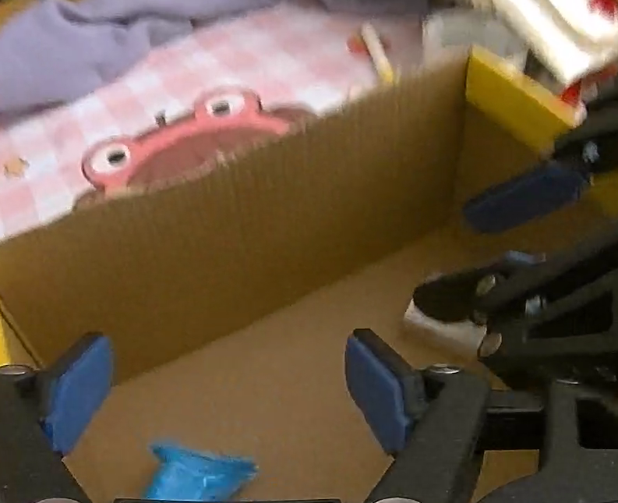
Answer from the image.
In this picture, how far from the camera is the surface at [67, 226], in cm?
That's 19.4 cm.
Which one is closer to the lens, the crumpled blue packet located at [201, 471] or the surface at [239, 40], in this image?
Closer: the crumpled blue packet located at [201, 471]
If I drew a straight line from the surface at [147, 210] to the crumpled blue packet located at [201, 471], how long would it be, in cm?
Straight line: 10.7 cm.
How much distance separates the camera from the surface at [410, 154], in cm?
It's about 27.0 cm away.
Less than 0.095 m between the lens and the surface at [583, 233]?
Nope.
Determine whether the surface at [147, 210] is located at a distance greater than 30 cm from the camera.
Nope.
